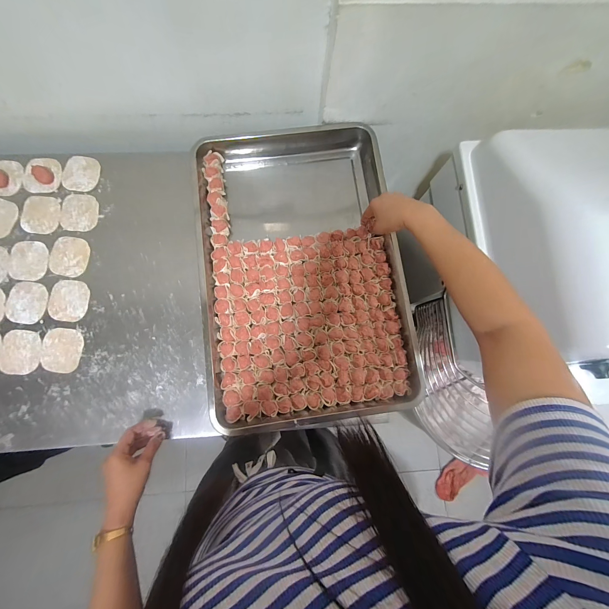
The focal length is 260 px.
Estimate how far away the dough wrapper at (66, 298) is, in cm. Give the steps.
Endpoints: (48, 301), (89, 301)
True size ≈ 8.2 cm
Size in the image = 89 − 48 = 41 px
Distance from the camera = focal length × true size ÷ size in the image = 260 × 8.2 ÷ 41 = 52.0 cm
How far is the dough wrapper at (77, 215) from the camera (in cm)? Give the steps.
Endpoints: (60, 213), (99, 213)
True size ≈ 8.2 cm
Size in the image = 99 − 60 = 39 px
Distance from the camera = focal length × true size ÷ size in the image = 260 × 8.2 ÷ 39 = 54.7 cm
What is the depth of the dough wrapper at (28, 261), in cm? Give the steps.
Endpoints: (8, 261), (48, 261)
True size ≈ 8.3 cm
Size in the image = 48 − 8 = 40 px
Distance from the camera = focal length × true size ÷ size in the image = 260 × 8.3 ÷ 40 = 54.0 cm
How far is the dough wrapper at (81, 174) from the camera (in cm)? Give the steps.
Endpoints: (62, 174), (100, 174)
True size ≈ 8.4 cm
Size in the image = 100 − 62 = 38 px
Distance from the camera = focal length × true size ÷ size in the image = 260 × 8.4 ÷ 38 = 57.5 cm
